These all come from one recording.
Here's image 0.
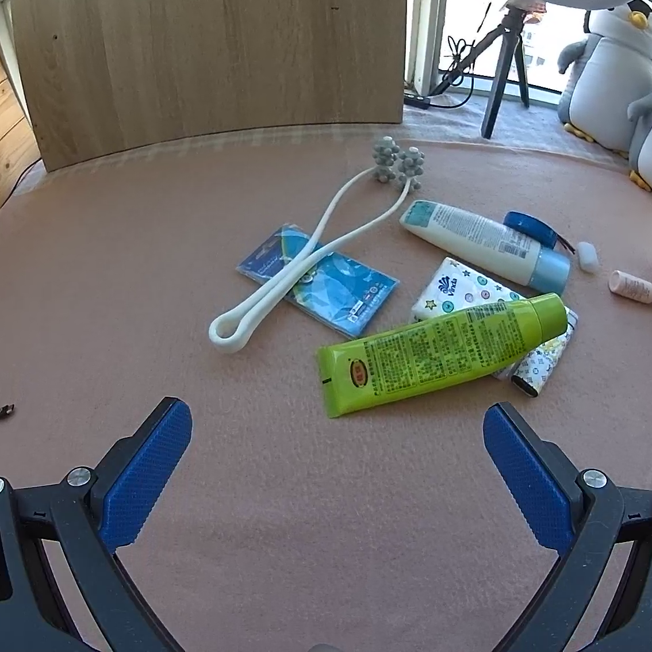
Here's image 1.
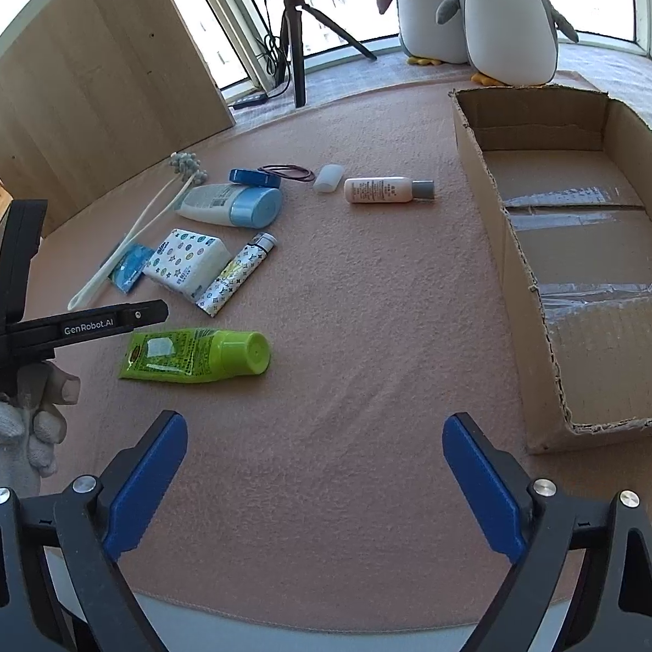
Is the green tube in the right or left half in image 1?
Left
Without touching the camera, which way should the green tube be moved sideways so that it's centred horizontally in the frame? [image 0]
Left
